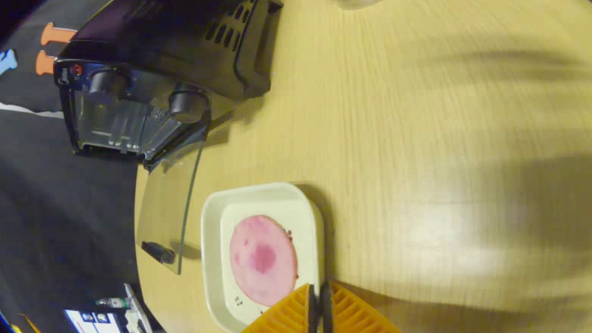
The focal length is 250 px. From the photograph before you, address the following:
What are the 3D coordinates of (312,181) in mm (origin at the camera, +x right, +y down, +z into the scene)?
(11, 12, 166)

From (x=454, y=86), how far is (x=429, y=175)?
0.063 metres

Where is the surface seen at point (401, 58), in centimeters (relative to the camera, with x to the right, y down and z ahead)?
(6.7, -8.4, 13.6)

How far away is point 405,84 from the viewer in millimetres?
133

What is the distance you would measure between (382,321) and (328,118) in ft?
0.477

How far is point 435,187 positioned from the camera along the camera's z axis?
0.363ft

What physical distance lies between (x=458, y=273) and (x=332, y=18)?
0.814 ft

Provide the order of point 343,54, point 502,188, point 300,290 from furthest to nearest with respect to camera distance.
point 343,54 > point 300,290 > point 502,188

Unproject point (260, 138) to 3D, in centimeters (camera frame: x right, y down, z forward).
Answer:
(-3.2, -2.9, 21.5)

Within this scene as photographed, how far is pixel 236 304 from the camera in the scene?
0.587ft

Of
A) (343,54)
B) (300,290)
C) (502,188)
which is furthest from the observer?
(343,54)

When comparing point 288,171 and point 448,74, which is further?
point 288,171

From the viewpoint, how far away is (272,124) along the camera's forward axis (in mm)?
207

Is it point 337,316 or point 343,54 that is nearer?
point 337,316

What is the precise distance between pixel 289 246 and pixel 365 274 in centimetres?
5.5

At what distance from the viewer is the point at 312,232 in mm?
131

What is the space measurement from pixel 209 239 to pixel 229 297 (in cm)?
6.5

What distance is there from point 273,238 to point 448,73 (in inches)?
6.70

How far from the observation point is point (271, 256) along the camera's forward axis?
0.532 feet

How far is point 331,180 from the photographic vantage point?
15.6cm

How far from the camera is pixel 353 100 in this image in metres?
0.156

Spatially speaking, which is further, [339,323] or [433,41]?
[433,41]

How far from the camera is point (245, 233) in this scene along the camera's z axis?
0.185 metres
